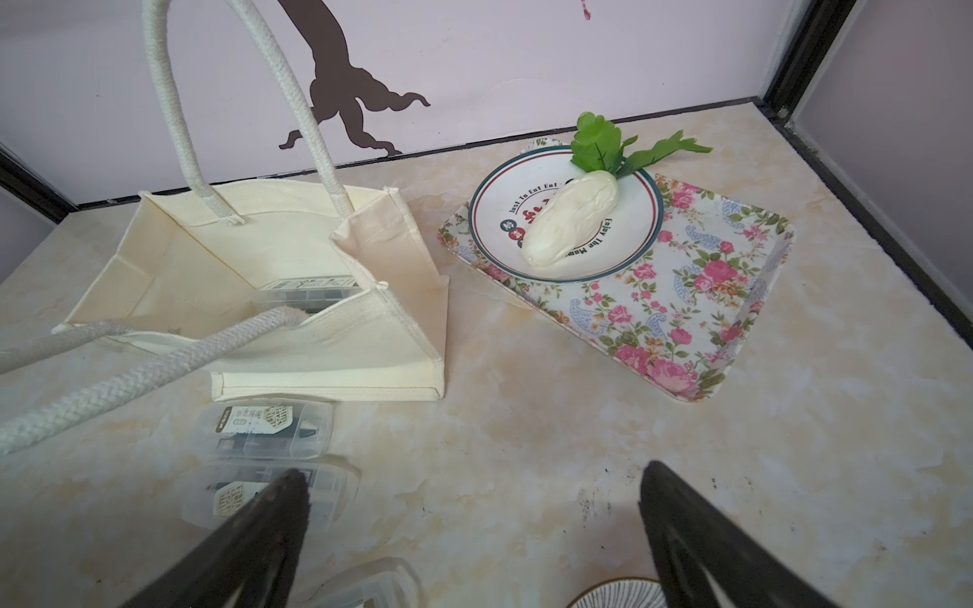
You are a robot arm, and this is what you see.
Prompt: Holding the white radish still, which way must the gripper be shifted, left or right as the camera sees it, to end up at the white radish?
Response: right

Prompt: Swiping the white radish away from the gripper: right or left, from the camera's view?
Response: right

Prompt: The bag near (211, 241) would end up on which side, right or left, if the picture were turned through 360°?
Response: left

